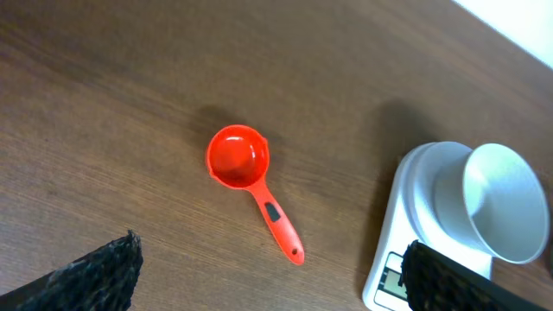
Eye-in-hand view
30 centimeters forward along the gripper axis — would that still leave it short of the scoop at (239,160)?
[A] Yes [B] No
B
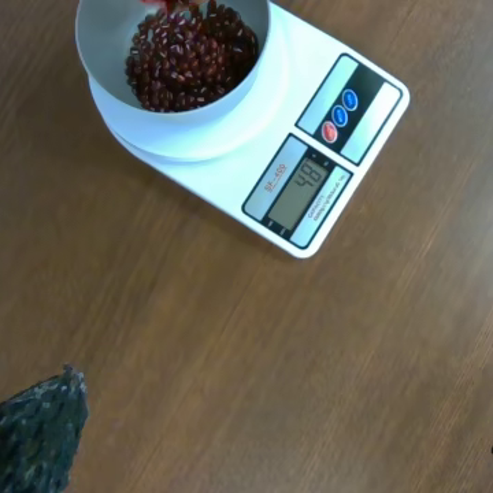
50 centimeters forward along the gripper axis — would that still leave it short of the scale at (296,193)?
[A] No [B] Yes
A
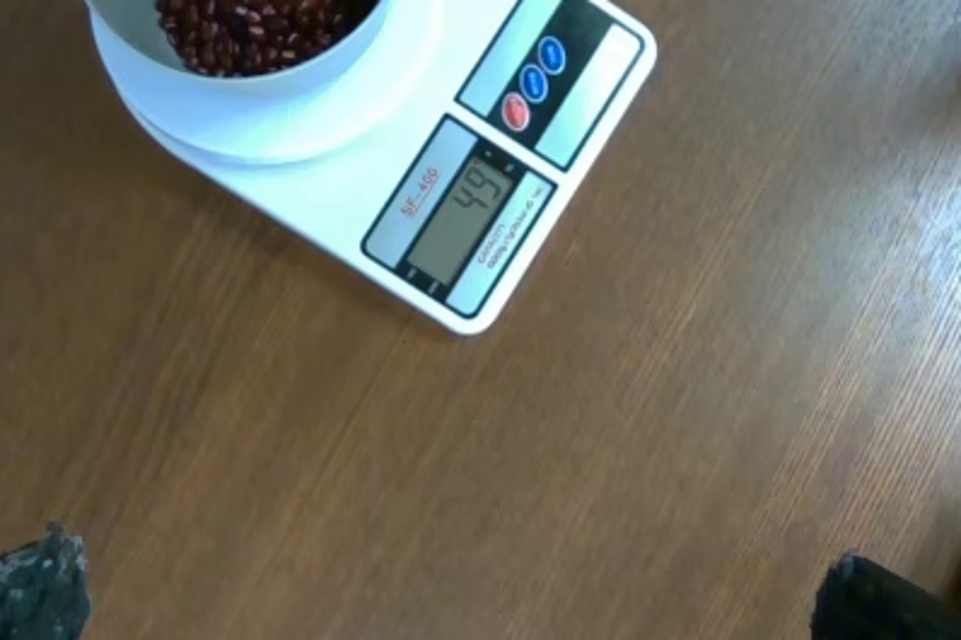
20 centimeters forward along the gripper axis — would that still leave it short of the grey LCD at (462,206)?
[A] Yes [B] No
A
